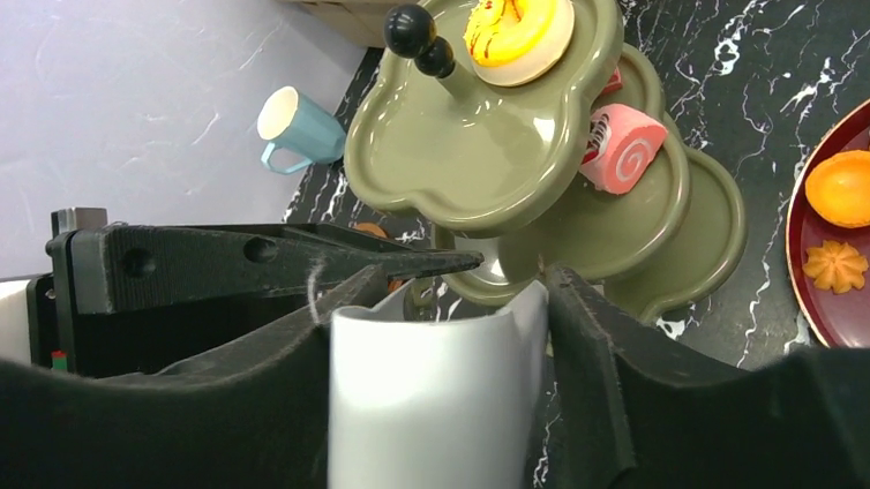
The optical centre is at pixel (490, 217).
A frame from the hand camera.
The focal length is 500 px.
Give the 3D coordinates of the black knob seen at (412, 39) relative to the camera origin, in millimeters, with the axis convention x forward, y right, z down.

[268, -42, -95]

